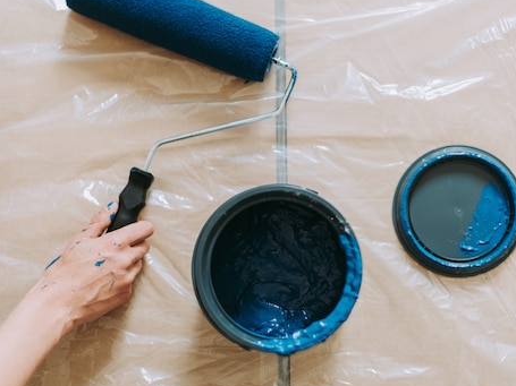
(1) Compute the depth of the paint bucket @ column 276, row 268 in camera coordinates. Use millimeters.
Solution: 879 millimeters
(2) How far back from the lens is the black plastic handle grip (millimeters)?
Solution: 893 millimeters
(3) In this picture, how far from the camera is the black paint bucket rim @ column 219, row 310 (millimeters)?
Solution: 804 millimeters
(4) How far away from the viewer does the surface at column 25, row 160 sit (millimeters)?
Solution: 912 millimeters
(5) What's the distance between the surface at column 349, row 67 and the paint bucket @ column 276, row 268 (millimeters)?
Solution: 242 millimeters
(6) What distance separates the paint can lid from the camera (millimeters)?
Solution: 909 millimeters
